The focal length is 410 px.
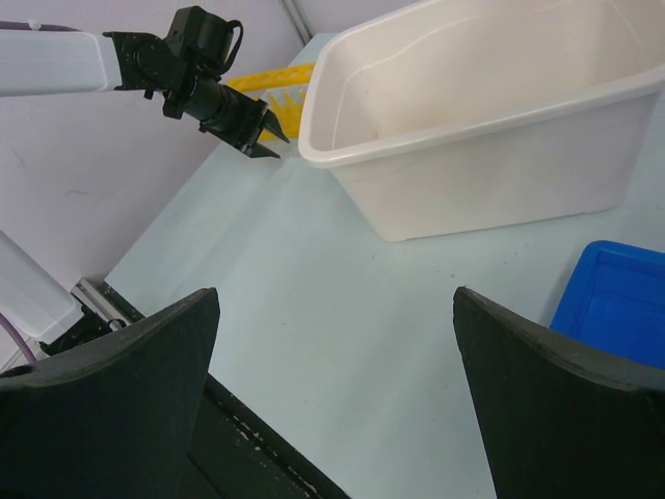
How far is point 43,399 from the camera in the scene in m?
0.062

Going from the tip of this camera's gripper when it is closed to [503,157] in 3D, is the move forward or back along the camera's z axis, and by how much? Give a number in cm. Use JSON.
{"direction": "forward", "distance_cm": 21.6}

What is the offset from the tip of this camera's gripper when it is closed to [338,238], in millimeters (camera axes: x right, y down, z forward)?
(3, -36, 410)

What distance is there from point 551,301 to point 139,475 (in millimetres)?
400

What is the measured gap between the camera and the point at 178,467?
0.113m

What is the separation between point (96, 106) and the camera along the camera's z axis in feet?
2.273

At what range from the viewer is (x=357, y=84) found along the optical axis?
1.747 feet

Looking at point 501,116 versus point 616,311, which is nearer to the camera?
point 501,116

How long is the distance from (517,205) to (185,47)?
42.2 cm

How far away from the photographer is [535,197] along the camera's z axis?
411mm

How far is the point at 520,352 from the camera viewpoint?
3.74 inches

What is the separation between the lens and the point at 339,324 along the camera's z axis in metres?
0.484

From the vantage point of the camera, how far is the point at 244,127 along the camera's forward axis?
0.588 metres

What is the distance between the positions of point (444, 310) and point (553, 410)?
14.47 inches

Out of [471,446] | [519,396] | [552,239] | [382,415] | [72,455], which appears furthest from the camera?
[552,239]

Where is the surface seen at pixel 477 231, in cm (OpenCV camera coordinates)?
(16.4, -2.5, 47.5)

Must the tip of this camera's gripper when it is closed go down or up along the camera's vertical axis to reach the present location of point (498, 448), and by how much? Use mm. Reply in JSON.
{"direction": "down", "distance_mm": 36}

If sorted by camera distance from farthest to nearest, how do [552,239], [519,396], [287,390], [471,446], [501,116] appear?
[287,390] → [552,239] → [471,446] → [501,116] → [519,396]

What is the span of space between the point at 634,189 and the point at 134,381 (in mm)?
501

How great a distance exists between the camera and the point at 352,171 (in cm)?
39.7

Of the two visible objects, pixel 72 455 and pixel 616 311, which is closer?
pixel 72 455

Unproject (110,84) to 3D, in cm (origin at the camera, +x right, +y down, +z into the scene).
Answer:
(-23.8, -17.6, 42.3)

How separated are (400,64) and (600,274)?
1.132 feet

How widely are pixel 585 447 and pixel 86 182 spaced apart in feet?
2.729

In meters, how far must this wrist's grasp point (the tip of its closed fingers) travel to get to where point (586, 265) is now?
0.263

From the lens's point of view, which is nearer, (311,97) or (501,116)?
(501,116)

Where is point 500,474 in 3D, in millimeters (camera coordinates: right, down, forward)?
(44, 59, 108)
